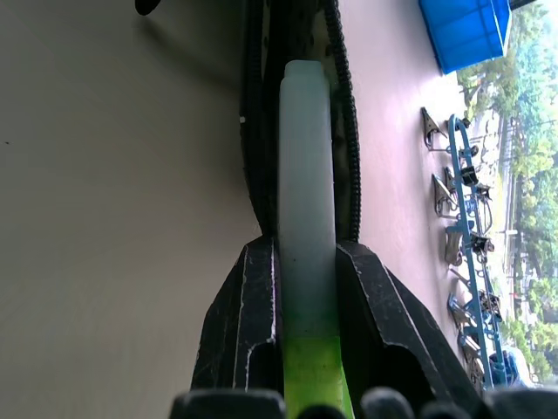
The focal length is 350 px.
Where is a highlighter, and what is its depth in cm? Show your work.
Position in the image: (307, 191)
Edges: (279, 242), (334, 238)
Span in pixels = sqrt((334 - 279)**2 + (242 - 238)**2) = 55 px
True span ~ 1.4 cm
Distance = focal length * true span / span in pixels = 350 * 1.4 / 55 = 8.9 cm
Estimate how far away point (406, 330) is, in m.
0.060
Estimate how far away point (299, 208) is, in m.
0.087
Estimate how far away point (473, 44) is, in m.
0.544
